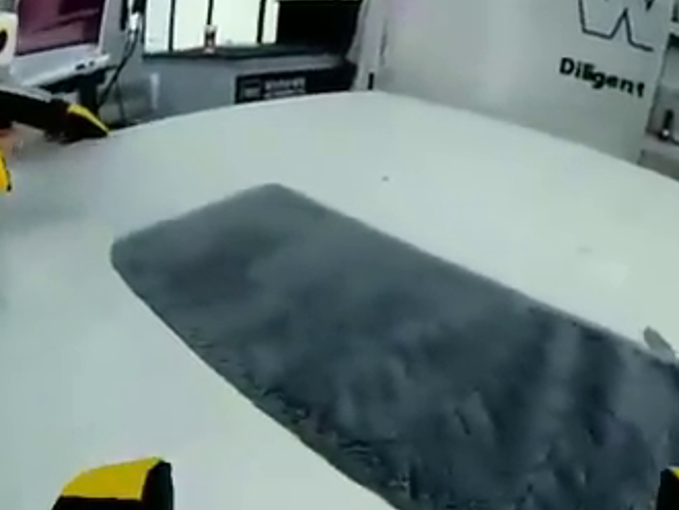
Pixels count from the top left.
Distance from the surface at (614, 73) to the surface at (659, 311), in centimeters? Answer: About 236.8 centimeters apart.
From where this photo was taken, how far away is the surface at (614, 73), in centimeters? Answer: Estimated at 195.2 centimeters.
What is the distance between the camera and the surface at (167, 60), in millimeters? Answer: 2376 millimeters or so.
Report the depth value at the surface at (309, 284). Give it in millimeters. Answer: About 283 millimeters.
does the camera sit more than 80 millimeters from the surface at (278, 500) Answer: yep
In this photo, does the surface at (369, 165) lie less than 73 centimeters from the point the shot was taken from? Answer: yep
